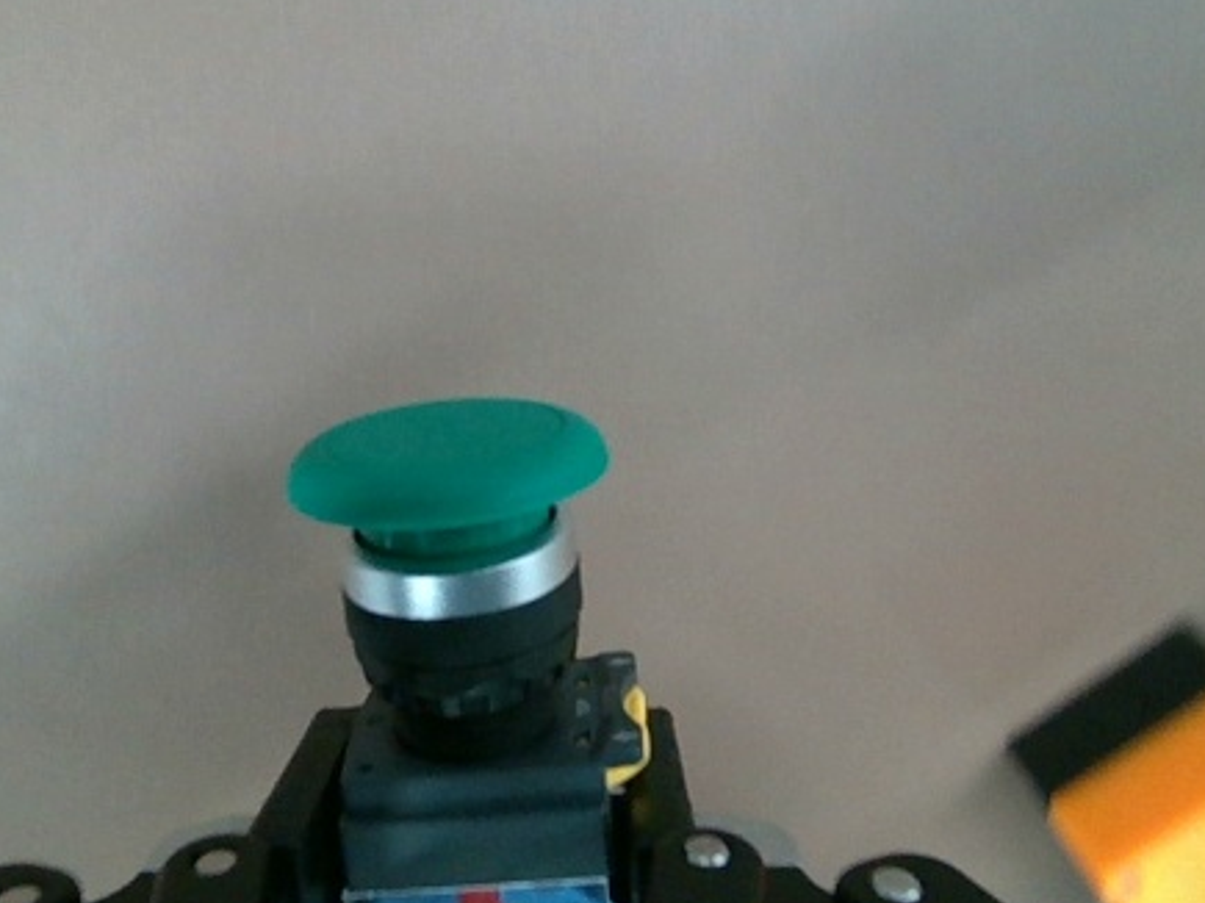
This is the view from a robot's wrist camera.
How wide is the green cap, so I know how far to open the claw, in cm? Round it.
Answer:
Approx. 4 centimeters.
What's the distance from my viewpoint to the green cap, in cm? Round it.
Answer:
Approx. 13 centimeters.
